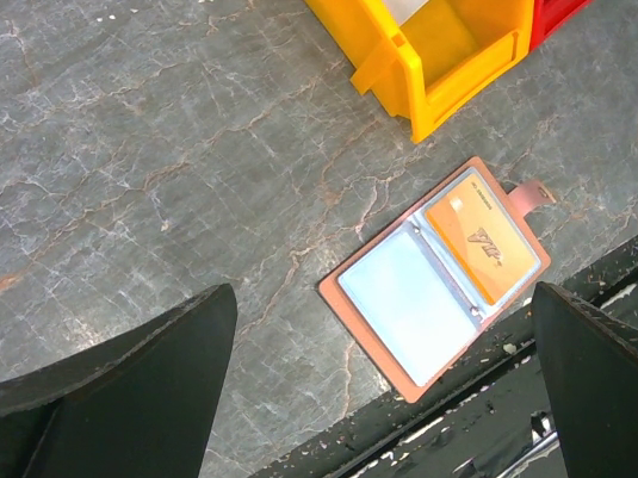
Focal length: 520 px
In this image, the depth of point (302, 218) is roughly 34.7 cm.
Looking through the camera, point (6, 0) is about 32.0 cm away.
Between point (338, 434) and point (595, 436), the object deeper in the scene is point (338, 434).
Taking depth into account, point (51, 48) and point (302, 218) are 17.6 cm apart.
